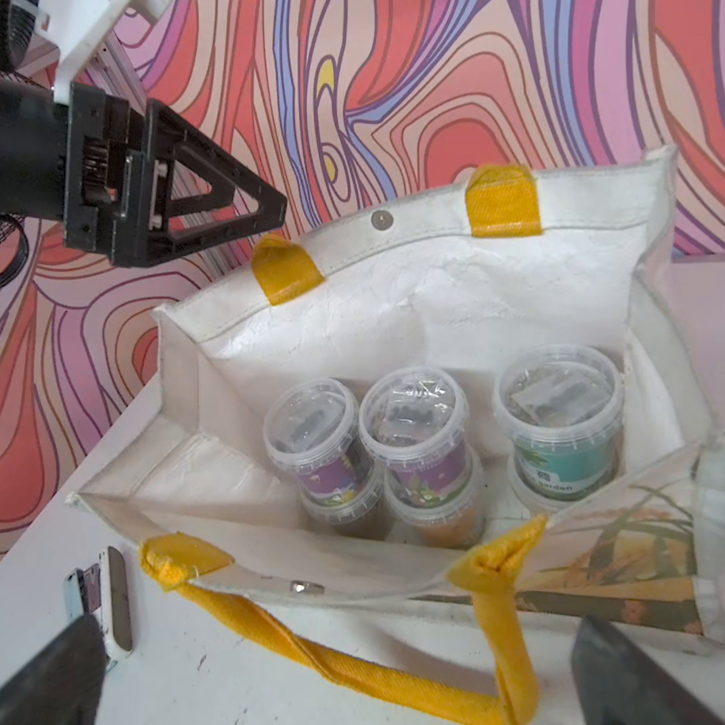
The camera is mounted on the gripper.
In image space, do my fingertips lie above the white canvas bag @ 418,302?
No.

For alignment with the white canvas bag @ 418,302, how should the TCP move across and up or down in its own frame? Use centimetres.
5.5cm to the right, 3.5cm down.

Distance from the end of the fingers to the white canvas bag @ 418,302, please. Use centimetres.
Around 27.8cm.

